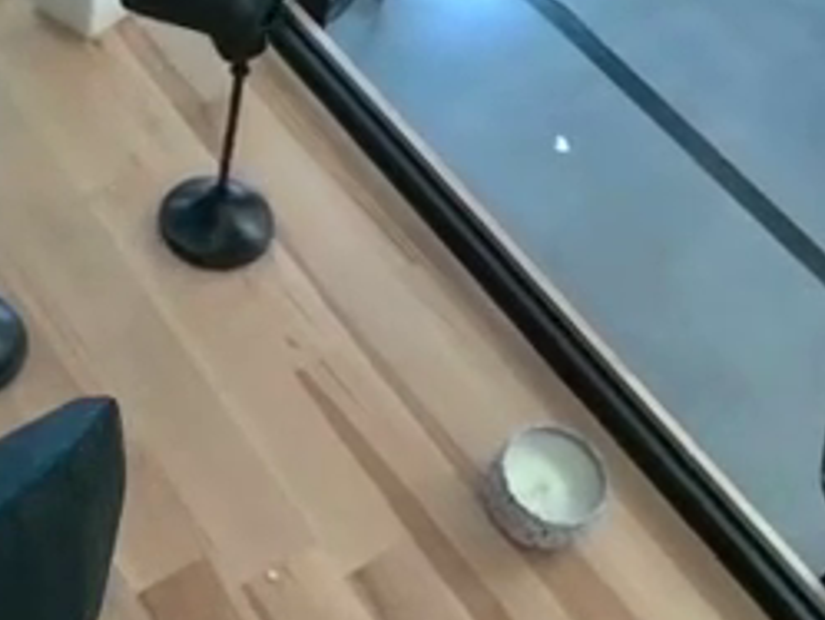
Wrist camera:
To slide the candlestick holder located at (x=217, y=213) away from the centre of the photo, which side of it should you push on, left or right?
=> right
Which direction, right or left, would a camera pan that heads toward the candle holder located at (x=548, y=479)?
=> right
